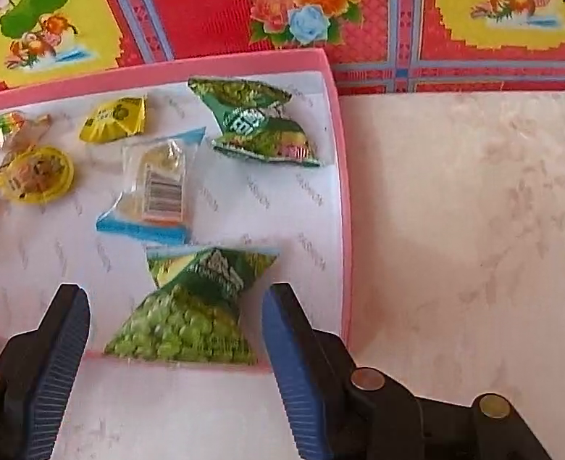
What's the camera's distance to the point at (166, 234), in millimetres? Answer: Approx. 215 mm
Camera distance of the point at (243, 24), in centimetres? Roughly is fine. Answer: Approx. 23 cm
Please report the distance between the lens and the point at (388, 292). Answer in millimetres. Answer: Approx. 197 mm
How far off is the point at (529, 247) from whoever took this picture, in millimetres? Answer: Approx. 195 mm
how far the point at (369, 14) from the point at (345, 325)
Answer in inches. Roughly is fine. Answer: Approx. 6 in
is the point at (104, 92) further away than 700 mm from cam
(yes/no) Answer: No
